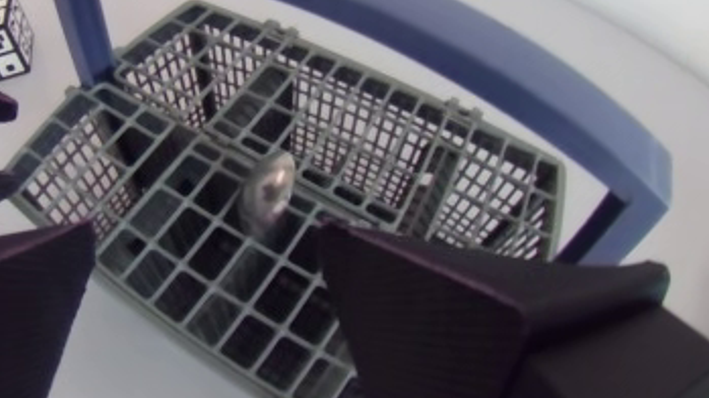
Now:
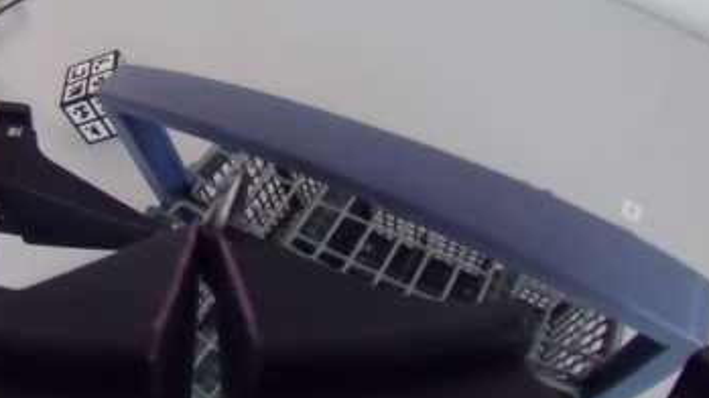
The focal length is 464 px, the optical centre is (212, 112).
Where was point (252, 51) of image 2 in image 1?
out of view
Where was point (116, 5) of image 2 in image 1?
out of view
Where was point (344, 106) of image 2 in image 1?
hidden
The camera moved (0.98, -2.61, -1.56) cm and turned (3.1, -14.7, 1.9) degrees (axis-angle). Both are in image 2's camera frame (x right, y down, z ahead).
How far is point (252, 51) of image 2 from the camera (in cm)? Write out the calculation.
In image 1: out of view, so can't triangulate
Depth ≈ 48.3 cm
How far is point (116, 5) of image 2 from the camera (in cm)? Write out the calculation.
In image 1: out of view, so can't triangulate
Depth ≈ 65.8 cm
